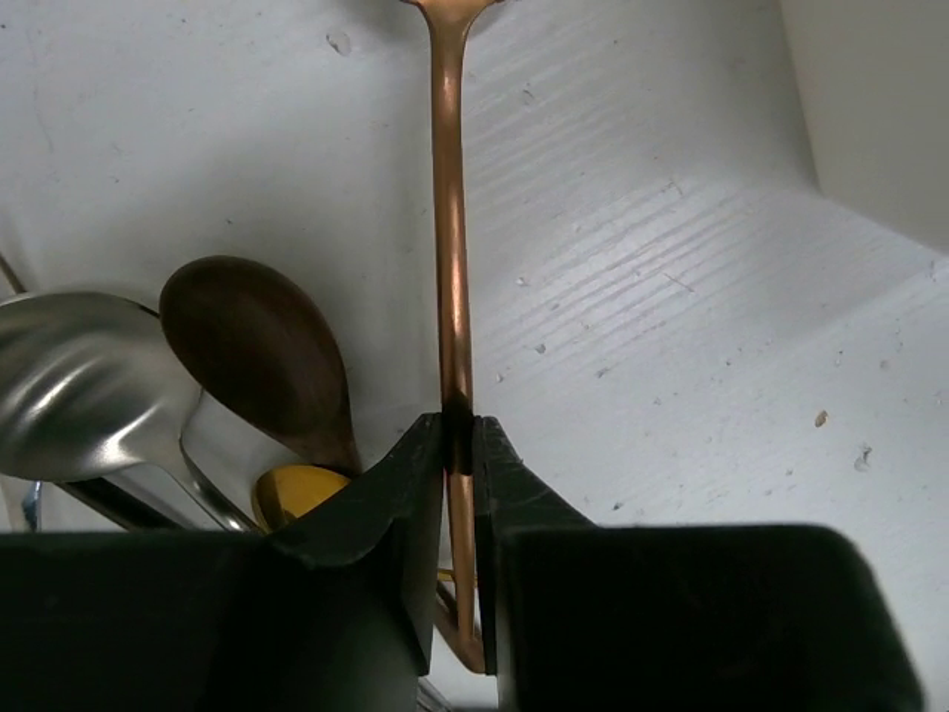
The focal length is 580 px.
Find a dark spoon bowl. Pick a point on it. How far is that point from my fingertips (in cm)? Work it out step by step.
Where the fingertips would meet: pixel (456, 427), depth: about 14.9 cm
Dark spoon bowl: pixel (260, 340), depth: about 12.3 cm
Ahead = object depth - fingertip depth = 12.3 - 14.9 = -2.6 cm
Right of the fingertips: about -4.1 cm
Down from the fingertips: about -2.1 cm
Total distance = sqrt(ahead^2 + right^2 + down^2) = sqrt((-2.6)^2 + (-4.1)^2 + (-2.1)^2) = 5.3 cm
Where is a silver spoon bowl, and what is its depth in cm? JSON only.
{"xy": [67, 386], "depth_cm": 11.7}
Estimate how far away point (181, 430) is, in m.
0.141
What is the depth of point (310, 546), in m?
0.070
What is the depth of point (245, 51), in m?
0.114
